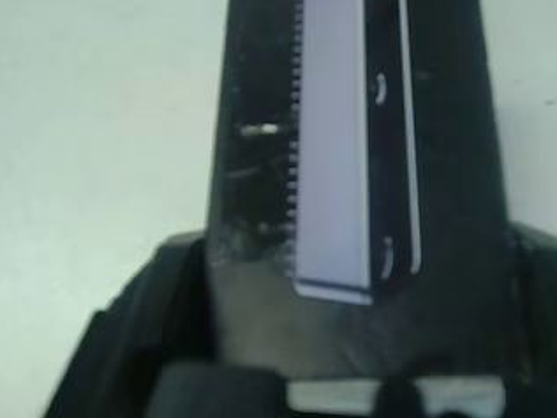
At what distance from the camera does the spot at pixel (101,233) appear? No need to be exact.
18 centimeters
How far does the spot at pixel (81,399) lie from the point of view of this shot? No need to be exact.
7 centimeters
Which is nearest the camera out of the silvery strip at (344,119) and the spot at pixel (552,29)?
The silvery strip at (344,119)
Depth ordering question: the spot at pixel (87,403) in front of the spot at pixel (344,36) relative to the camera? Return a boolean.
True
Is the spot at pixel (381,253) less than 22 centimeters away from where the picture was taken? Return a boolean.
True
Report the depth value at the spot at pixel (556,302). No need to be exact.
8 centimeters
